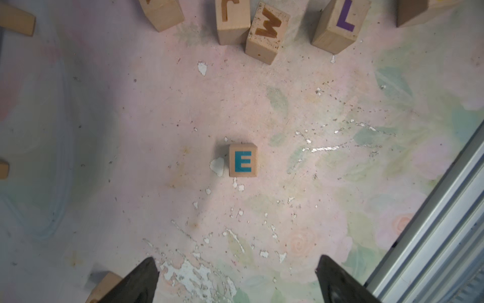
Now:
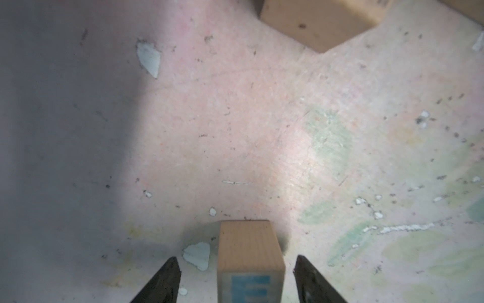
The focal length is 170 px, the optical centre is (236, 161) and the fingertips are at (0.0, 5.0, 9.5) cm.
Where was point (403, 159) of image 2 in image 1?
[314, 110]
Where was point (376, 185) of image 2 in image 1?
[304, 124]
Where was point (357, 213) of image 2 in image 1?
[297, 140]
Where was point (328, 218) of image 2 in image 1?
[283, 143]
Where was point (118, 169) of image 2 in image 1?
[183, 116]
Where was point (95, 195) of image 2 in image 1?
[171, 130]
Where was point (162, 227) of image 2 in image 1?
[201, 148]
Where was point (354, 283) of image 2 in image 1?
[303, 186]
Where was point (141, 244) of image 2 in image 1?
[189, 159]
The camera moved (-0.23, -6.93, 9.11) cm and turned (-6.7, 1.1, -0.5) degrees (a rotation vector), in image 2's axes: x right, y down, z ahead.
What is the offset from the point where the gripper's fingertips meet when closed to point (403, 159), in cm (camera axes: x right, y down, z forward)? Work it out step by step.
In image 1: (314, 110)
Lens distortion: small
Without the rotation = (314, 110) rotated by (6.7, -1.1, 0.5) degrees = (314, 89)
Parallax in x = 314 - 403 = -89 px
Pixels from centre = 314 - 236 = 78 px
Depth = (focal length × move right - pixels from centre × move ahead) / parallax = (170 × (-0.23) - 78 × 9.11) / (-89) = (-39.1 - 710.58) / (-89) = -749.68 / (-89) = 8.4 cm
Right of the camera = (x - centre x) × depth / focal length = (403 - 236) × 8.4 / 170 = 8.3 cm
Down from the camera = (y - centre y) × depth / focal length = (159 - 161) × 8.4 / 170 = -0.1 cm
Offset = (right, down, depth) - fingertips = (8.3, -0.1, 8.4) - (0.0, 5.0, 9.5) = (8.3, -5.1, -1.1) cm
Would the fingertips close on that exact spot? no
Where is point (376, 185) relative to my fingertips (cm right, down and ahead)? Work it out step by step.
In image 1: (304, 124)
Lens distortion: small
Without the rotation = (304, 124) rotated by (6.7, -1.1, 0.5) degrees = (303, 104)
Parallax in y = 104 - 185 = -81 px
Pixels from centre = 104 - 161 = -57 px
Depth = (focal length × move down - pixels from centre × move ahead) / parallax = (170 × (-6.93) - (-57) × 9.11) / (-81) = (-1178.1 - (-519.27)) / (-81) = -658.83 / (-81) = 8.1 cm
Right of the camera = (x - centre x) × depth / focal length = (376 - 236) × 8.1 / 170 = 6.7 cm
Down from the camera = (y - centre y) × depth / focal length = (185 - 161) × 8.1 / 170 = 1.1 cm
Offset = (right, down, depth) - fingertips = (6.7, 1.1, 8.1) - (0.0, 5.0, 9.5) = (6.7, -3.9, -1.4) cm
Would the fingertips close on that exact spot? no
